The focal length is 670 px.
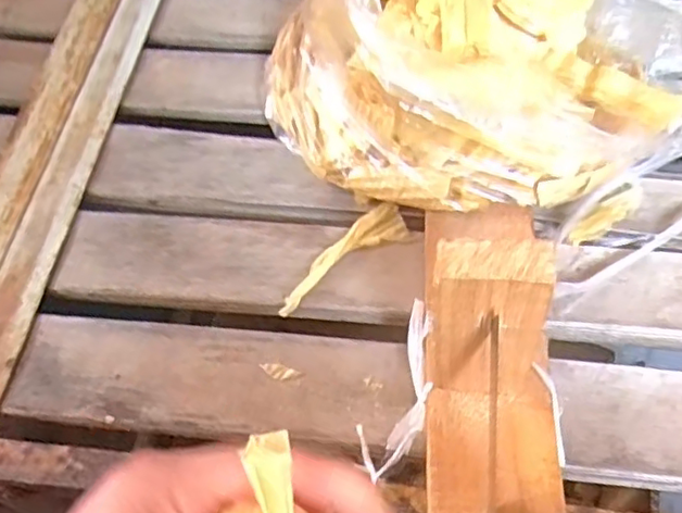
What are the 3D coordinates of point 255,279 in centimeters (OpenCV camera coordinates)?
(-4.9, 1.4, 38.8)

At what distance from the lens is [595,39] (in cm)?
39.5

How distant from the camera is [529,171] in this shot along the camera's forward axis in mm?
360

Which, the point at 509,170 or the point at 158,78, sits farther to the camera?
the point at 158,78

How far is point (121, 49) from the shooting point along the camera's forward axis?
0.507 meters

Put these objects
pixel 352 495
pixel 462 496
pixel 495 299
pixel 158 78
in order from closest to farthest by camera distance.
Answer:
pixel 352 495, pixel 495 299, pixel 462 496, pixel 158 78

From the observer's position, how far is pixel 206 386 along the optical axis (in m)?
0.356

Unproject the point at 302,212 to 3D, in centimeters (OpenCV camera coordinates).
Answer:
(-2.4, -2.7, 41.3)

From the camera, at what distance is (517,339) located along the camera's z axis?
0.267m

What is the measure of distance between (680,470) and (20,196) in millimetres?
408

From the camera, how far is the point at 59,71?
49.2cm

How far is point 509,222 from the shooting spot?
36.7 centimetres

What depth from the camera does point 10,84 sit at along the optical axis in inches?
19.43

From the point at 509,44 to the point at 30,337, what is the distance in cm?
31.1

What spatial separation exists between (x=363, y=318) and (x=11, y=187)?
247mm

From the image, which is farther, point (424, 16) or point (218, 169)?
point (218, 169)

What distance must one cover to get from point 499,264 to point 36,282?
280 millimetres

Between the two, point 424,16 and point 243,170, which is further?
point 243,170

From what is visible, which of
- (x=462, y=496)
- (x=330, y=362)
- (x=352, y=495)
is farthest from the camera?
(x=330, y=362)

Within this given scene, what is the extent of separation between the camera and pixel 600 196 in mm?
396

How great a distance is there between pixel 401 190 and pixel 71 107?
0.255 meters

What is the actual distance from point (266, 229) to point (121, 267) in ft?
0.291

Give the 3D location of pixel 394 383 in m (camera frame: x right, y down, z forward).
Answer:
(0.028, 0.066, 0.350)
